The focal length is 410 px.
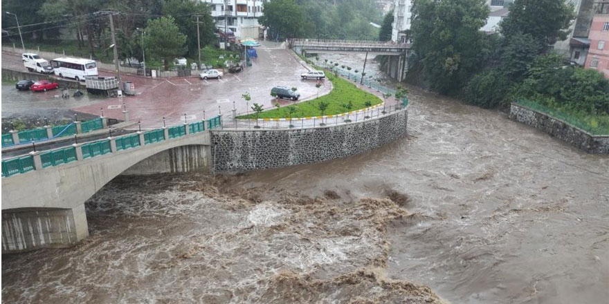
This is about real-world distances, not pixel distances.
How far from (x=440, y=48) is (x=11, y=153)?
1927 inches

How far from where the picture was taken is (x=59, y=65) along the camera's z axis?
139ft

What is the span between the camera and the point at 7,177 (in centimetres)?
1825

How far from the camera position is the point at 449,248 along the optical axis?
21.4 m

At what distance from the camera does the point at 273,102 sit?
3700 centimetres

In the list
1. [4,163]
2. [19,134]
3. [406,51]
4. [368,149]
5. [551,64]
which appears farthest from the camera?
[406,51]

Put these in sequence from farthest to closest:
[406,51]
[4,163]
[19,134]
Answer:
[406,51] > [19,134] > [4,163]

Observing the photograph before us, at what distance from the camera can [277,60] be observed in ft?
198

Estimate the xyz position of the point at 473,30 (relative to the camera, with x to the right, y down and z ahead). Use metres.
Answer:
(21.48, -15.42, 52.62)

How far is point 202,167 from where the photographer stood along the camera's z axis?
97.5 ft

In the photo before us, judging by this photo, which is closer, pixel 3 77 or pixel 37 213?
pixel 37 213

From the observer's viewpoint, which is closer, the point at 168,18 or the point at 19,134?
the point at 19,134

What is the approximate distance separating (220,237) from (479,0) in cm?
4780

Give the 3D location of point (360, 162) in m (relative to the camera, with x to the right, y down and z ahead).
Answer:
(4.43, 0.84, 32.56)

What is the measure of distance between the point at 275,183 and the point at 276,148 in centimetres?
308

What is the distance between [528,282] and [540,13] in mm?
39106

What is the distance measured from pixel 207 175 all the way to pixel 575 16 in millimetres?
44884

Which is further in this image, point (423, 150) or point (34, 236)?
point (423, 150)

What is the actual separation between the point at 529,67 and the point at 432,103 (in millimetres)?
11415

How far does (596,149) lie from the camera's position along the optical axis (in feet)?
114

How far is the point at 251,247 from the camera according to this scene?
2153 cm

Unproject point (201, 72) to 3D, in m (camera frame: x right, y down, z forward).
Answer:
(-11.75, -9.06, 47.41)

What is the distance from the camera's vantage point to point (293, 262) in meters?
20.2
